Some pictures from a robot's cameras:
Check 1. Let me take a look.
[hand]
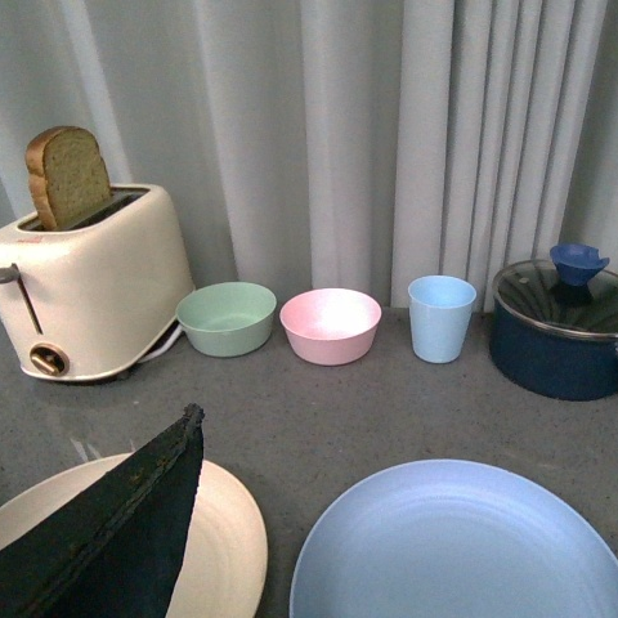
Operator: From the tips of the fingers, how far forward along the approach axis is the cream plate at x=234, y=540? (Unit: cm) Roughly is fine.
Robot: 16
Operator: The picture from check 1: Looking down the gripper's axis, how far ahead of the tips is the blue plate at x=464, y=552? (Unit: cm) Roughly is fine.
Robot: 16
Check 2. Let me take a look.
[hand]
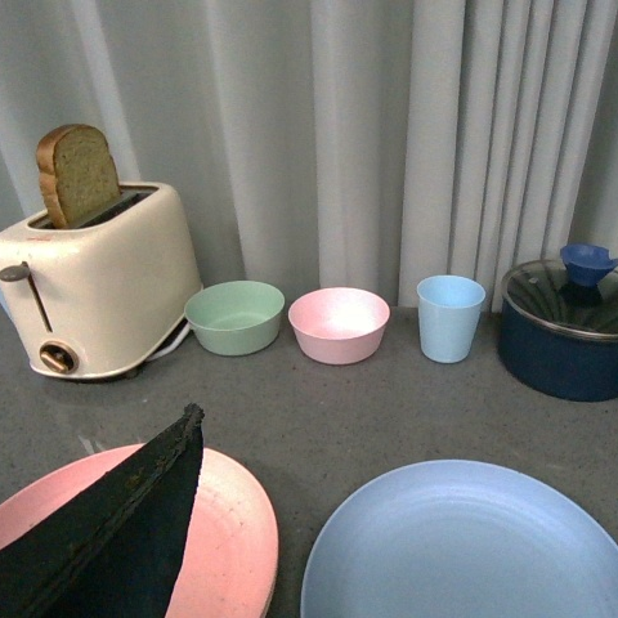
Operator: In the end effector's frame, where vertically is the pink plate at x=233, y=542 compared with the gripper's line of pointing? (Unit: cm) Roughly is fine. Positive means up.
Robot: -26
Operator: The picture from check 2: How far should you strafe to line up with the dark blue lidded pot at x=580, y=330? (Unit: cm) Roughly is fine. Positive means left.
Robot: -19
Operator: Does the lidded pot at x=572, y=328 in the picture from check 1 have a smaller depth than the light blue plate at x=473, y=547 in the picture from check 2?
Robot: No
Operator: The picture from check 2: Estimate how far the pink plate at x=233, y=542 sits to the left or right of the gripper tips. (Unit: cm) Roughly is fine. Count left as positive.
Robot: 11
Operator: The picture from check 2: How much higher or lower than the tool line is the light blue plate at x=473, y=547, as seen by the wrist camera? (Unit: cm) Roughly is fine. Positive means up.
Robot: -27
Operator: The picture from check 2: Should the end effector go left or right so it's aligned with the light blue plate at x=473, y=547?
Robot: right
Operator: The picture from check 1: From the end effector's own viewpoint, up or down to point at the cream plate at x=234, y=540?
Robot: down
